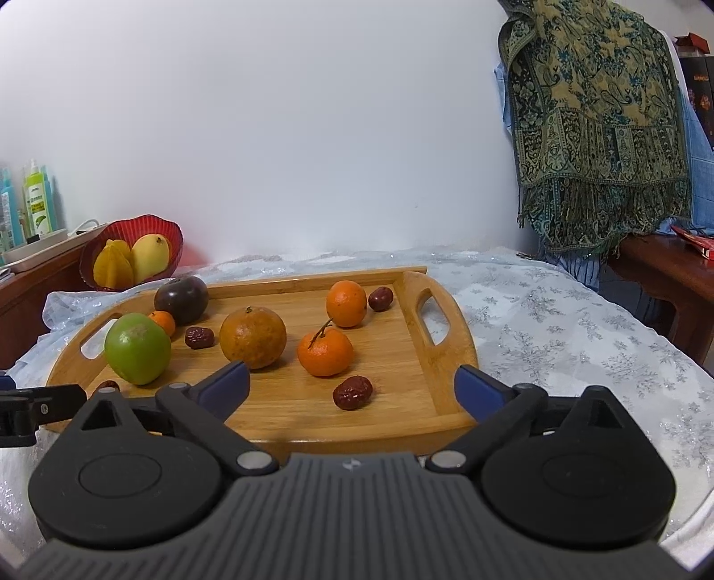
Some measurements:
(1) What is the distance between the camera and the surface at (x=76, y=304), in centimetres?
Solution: I'd say 37.9 centimetres.
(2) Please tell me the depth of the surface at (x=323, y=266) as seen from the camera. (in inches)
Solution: About 21.1 inches from the camera.
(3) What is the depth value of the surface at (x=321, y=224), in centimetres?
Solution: The depth is 67.9 centimetres.
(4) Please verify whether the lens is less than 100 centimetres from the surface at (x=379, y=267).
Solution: yes
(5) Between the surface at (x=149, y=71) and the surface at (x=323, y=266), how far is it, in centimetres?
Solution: Around 60.8 centimetres, point to point.
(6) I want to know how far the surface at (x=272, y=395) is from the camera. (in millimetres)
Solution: That's 224 millimetres.
